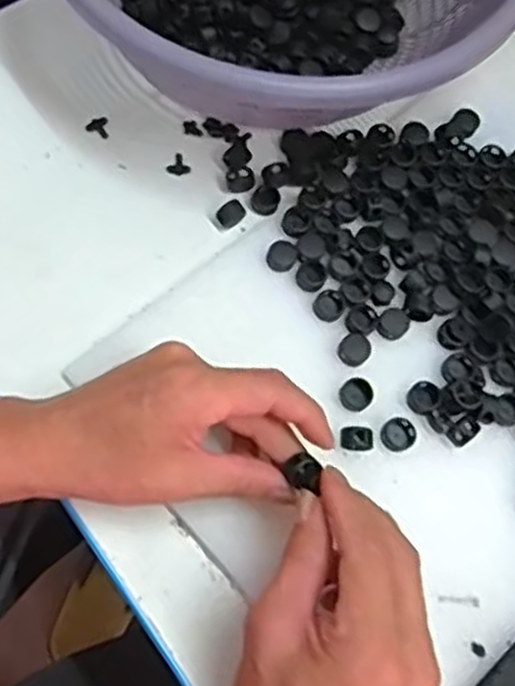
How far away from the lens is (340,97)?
402mm

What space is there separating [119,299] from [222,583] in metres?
0.16

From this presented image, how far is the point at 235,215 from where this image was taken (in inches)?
18.86

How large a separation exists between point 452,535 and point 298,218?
19.3 centimetres

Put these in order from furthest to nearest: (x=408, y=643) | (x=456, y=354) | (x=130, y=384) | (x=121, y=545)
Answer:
(x=456, y=354) > (x=121, y=545) > (x=130, y=384) > (x=408, y=643)

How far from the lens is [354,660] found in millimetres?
327

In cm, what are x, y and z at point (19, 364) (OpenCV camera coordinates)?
(-13.4, 1.2, 44.1)

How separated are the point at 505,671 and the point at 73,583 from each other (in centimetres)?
68.9

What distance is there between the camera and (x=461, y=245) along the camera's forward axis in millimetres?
480

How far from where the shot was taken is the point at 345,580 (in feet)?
1.13

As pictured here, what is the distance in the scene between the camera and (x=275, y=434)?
0.40 meters

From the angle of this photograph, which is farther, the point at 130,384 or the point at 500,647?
the point at 500,647

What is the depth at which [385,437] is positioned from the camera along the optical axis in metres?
0.44

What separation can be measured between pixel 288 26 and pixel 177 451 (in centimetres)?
29.6

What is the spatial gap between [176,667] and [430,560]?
139mm

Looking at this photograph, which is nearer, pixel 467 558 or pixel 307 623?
pixel 307 623

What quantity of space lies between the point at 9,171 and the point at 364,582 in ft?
1.02

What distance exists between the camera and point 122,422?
368 millimetres

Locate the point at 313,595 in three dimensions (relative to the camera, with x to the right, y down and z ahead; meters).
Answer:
(0.023, 0.107, 0.355)

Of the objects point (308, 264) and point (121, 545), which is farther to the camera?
point (308, 264)

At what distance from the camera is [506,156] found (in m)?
0.51

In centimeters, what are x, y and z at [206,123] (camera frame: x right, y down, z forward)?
(-3.3, -14.2, 50.4)

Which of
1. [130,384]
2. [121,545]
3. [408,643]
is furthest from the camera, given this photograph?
[121,545]
